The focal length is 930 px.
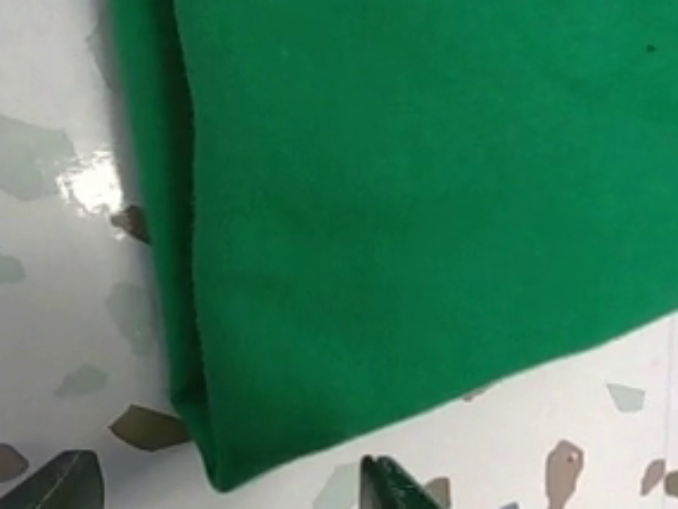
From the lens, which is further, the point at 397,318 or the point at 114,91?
the point at 397,318

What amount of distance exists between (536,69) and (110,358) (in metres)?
0.087

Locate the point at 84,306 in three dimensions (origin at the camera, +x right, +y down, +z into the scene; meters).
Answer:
(-0.041, 0.008, 0.145)

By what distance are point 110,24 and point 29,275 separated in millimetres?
39

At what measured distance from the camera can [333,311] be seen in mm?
154

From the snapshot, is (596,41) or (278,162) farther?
(596,41)

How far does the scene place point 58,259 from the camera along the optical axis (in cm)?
14.0

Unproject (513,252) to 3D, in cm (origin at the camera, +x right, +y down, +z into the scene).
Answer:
(3.1, 0.0, 17.1)

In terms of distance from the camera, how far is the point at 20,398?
14.3 cm

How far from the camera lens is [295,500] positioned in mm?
178

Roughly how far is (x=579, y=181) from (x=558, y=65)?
22 millimetres

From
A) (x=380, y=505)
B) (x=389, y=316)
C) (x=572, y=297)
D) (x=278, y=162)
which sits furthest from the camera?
(x=572, y=297)

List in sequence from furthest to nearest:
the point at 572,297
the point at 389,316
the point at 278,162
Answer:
the point at 572,297 > the point at 389,316 > the point at 278,162

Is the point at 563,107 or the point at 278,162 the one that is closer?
the point at 278,162

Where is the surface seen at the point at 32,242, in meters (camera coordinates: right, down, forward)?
(-0.046, -0.002, 0.137)

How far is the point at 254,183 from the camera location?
0.457 ft

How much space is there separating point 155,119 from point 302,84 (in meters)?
0.023

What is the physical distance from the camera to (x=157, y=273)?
0.149 m

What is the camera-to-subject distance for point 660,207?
0.618ft

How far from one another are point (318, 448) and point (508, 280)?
47mm

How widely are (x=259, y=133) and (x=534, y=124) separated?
0.052 meters

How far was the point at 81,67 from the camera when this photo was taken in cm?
13.4

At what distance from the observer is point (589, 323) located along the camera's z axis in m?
0.188
